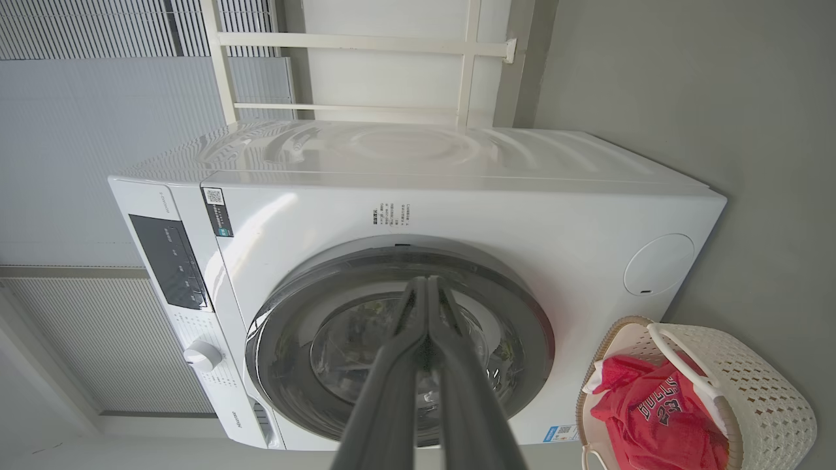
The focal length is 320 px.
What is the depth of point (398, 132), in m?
0.602
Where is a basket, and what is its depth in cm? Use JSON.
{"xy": [767, 420], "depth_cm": 28.0}
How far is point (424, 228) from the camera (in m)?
0.387
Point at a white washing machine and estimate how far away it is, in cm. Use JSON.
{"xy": [291, 216], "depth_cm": 37.5}
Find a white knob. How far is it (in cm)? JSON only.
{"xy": [201, 354], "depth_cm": 48.7}
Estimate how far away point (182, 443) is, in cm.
153.1
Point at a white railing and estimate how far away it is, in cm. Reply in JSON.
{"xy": [466, 47], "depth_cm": 91.8}
